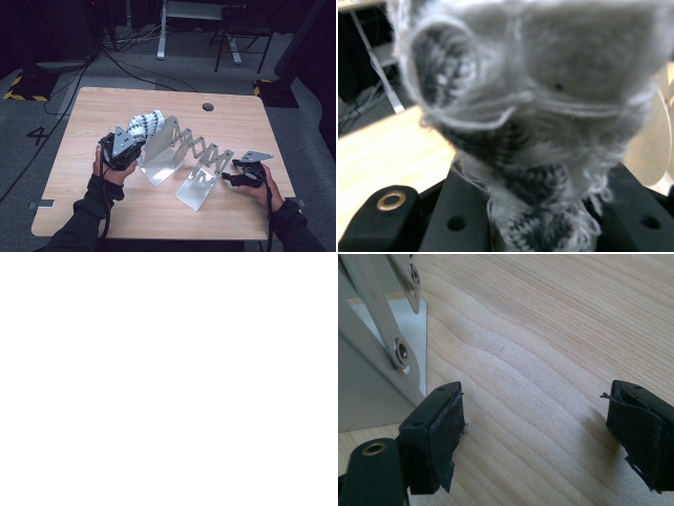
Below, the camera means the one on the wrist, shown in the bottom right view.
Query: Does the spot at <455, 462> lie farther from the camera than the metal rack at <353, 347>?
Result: Yes
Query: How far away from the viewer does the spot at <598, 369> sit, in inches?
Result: Approximately 4.7 inches
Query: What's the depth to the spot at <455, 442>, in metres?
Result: Approximately 0.086 metres
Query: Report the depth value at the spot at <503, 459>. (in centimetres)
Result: Approximately 9.8 centimetres
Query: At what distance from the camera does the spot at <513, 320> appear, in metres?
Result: Approximately 0.138 metres
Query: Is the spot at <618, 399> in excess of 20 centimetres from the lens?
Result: No
